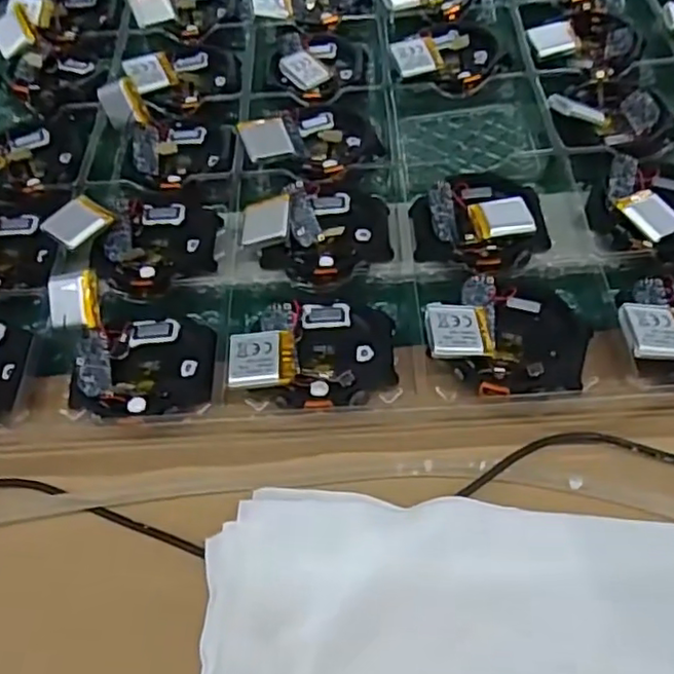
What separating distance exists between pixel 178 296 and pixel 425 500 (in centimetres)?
12.6

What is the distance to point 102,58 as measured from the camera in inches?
13.89

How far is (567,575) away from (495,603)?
0.078ft

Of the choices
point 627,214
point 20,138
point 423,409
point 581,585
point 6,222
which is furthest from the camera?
point 20,138

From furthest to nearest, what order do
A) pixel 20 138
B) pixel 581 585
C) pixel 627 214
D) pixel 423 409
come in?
pixel 20 138 → pixel 627 214 → pixel 423 409 → pixel 581 585

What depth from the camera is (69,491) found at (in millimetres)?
225

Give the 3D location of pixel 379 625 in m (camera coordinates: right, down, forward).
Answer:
(0.013, 0.087, 0.194)

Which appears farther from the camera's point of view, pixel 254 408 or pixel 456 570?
pixel 254 408

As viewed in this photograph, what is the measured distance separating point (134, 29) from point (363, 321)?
230 millimetres

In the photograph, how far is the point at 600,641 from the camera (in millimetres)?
188

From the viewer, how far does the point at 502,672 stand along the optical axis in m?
0.187

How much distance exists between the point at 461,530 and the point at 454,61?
23.6 cm

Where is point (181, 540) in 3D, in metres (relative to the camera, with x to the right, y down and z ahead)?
(-0.052, 0.068, 0.217)

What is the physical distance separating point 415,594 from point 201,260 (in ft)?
0.507

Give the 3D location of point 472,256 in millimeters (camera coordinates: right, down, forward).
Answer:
(54, -32, 258)

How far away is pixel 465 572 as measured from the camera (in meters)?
0.199

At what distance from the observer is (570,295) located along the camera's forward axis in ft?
0.830

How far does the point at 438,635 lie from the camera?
19.2 centimetres

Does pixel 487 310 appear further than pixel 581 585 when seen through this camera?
Yes

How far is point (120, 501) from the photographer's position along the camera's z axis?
22.3 cm

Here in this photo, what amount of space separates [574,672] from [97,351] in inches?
7.47

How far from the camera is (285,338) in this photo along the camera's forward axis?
0.232m

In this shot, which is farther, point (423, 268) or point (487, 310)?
point (423, 268)
